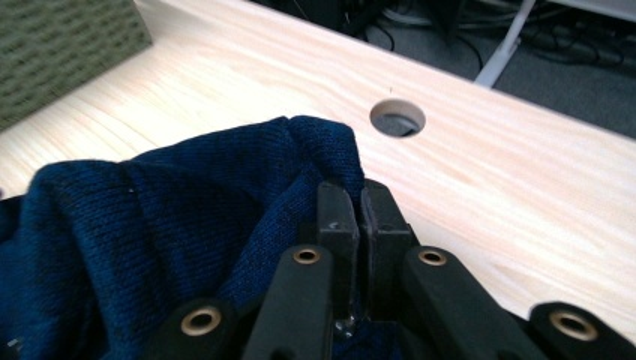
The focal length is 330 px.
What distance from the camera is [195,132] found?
29.3cm

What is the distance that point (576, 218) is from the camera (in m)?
0.229

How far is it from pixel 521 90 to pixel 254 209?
1.451m

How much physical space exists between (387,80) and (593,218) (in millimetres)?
203

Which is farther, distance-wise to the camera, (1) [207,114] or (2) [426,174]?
(1) [207,114]

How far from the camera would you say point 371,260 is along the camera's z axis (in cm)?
7.7

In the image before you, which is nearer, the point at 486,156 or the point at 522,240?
the point at 522,240

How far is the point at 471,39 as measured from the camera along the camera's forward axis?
1.484 meters

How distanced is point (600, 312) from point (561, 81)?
1.466 meters

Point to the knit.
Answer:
[323,150]

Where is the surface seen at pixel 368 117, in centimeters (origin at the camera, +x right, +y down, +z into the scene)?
(4.6, -5.6, 29.7)

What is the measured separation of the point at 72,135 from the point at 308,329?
1.110 feet

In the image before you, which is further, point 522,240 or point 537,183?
point 537,183

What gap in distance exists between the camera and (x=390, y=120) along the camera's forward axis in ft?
1.030

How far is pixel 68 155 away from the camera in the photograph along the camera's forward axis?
283 millimetres

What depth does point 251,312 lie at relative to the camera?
0.205 ft

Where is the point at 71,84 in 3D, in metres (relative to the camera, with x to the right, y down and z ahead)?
(-0.249, -0.096, 0.327)

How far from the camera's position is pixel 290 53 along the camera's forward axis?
35.9 cm
